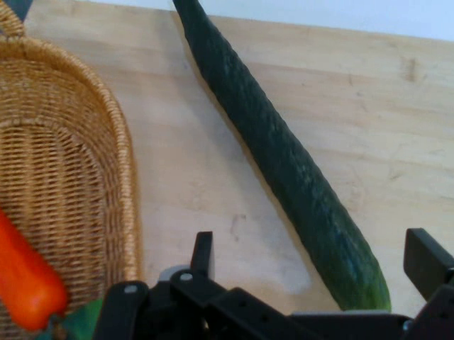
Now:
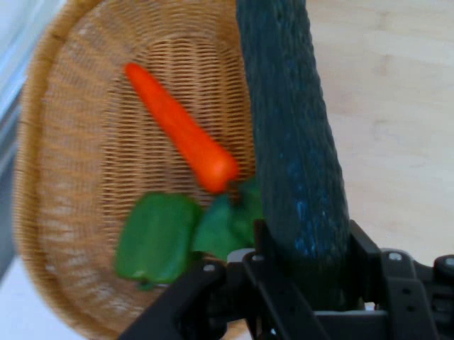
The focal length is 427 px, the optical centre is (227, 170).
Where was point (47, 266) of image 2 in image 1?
out of view
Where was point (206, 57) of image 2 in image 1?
[41, 148]
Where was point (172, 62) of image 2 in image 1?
[2, 157]
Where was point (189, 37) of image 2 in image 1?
[21, 126]
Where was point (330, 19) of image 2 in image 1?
[186, 99]
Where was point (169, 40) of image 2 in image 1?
[0, 129]
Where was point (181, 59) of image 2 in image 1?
[11, 153]
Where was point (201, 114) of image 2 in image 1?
[32, 221]
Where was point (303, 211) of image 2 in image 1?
moved
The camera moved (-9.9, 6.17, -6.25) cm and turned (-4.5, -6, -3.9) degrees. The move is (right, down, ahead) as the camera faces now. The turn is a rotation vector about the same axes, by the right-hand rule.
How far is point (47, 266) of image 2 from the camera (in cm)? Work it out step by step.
Same point in image 1: out of view, so can't triangulate
Depth ≈ 37.9 cm
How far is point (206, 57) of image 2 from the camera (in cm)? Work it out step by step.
Same point in image 1: (41, 148)
Lens distortion: small
With the camera's turn undone = (41, 148) rotated by (4.5, 6, 3.9) degrees = (94, 105)
Shift in x = 94 − 206 = -112 px
Pixels from centre = 94 − 227 = -133 px
Depth = (focal length × move right − pixels from centre × move ahead) ÷ shift = (427 × (-9.9) − (-133) × (-6.25)) ÷ (-112) = (-4227.3 − 831.25) ÷ (-112) = -5058.55 ÷ (-112) = 45.2 cm
